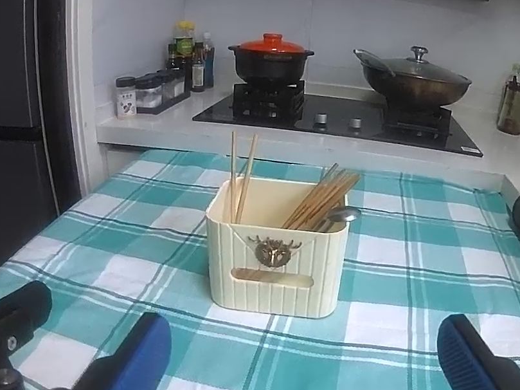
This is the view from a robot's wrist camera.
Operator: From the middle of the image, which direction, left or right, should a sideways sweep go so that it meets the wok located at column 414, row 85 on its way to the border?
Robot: right
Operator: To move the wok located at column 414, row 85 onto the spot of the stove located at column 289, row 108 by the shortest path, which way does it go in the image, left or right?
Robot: left
